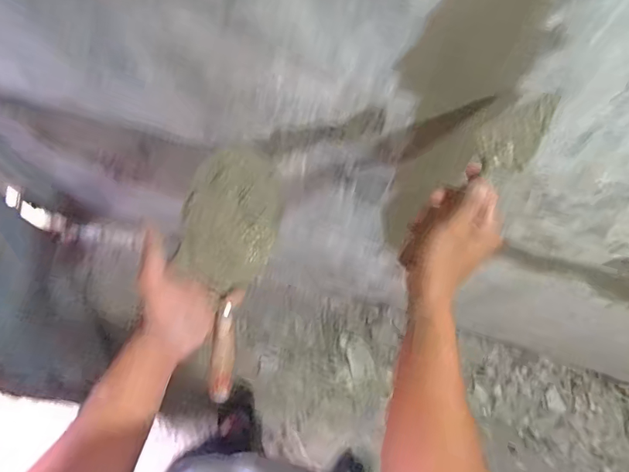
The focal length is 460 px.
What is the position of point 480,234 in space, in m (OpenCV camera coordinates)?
(0.167, -0.002, 0.461)

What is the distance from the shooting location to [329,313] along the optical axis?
151.4 centimetres

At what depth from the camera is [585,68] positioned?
1.561 feet

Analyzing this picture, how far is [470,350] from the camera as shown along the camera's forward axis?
145.8cm

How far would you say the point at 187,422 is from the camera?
1381 mm

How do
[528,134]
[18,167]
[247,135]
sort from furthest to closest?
[18,167] → [247,135] → [528,134]

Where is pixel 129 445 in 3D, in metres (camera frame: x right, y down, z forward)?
(-0.178, 0.201, 0.445)

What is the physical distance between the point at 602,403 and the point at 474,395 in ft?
1.217

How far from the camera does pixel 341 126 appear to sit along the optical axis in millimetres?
710

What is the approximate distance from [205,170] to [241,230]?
0.085 meters

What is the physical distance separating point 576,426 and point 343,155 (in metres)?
1.170

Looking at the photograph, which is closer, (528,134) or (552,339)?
(528,134)

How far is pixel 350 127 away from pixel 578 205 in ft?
1.193

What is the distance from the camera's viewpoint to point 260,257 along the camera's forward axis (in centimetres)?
50.2

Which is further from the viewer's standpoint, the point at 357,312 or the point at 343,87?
the point at 357,312

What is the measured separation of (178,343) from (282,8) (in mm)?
399

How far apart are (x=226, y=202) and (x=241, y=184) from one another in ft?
0.087

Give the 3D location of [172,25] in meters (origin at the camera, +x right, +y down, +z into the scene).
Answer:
(-0.196, -0.290, 0.636)

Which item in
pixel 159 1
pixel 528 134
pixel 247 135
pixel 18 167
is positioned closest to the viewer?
pixel 528 134

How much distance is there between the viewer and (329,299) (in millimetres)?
1520

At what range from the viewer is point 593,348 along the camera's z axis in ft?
4.549

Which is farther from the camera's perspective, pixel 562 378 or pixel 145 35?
pixel 562 378

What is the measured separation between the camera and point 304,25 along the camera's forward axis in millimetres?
554
